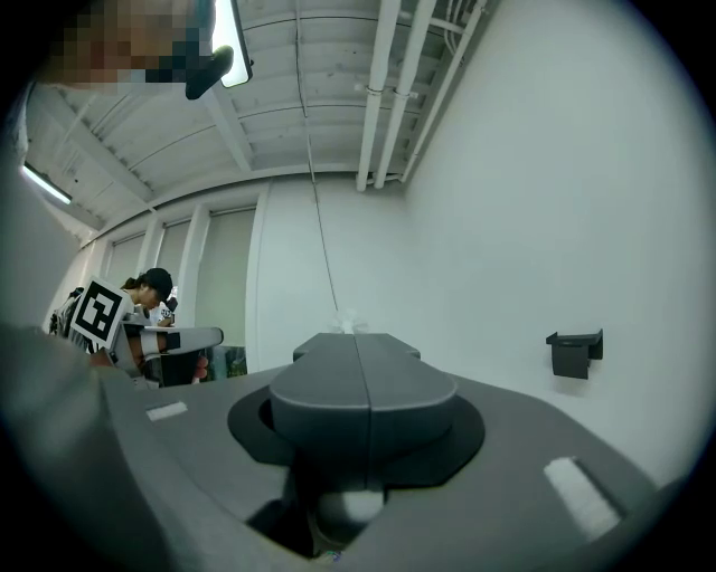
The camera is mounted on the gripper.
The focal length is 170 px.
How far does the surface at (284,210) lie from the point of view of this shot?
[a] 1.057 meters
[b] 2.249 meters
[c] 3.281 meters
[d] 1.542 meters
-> [d]
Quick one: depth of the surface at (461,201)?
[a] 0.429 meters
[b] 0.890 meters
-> [b]
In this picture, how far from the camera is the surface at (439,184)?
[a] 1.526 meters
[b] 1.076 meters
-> [b]
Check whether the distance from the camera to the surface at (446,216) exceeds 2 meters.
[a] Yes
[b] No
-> [b]
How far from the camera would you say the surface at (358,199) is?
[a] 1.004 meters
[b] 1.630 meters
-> [b]
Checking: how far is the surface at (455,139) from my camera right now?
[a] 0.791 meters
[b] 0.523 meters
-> [a]
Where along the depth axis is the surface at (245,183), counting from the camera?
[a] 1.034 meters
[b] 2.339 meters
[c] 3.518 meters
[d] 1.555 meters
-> [d]
